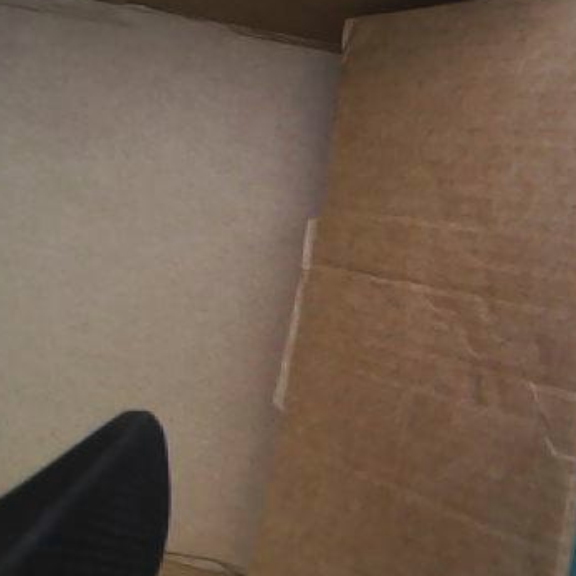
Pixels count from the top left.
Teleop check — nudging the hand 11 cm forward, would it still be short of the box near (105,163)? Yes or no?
yes

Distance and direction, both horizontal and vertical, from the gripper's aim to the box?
10.2 cm to the left; 0.5 cm up

